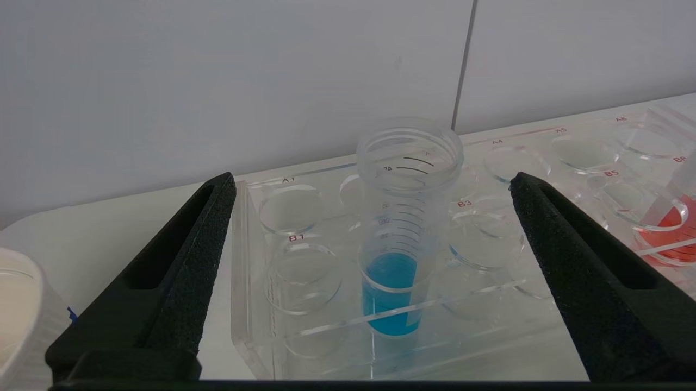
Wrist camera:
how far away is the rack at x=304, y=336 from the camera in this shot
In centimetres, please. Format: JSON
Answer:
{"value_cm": 18.4}
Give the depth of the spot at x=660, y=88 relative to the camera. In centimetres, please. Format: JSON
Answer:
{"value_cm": 34.2}
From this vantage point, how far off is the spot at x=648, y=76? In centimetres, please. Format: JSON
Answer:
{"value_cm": 32.5}
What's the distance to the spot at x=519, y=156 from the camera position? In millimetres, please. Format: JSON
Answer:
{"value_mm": 190}
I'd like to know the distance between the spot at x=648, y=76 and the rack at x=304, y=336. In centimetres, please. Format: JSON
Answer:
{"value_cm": 38.5}
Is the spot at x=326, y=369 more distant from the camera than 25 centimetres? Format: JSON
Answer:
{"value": false}
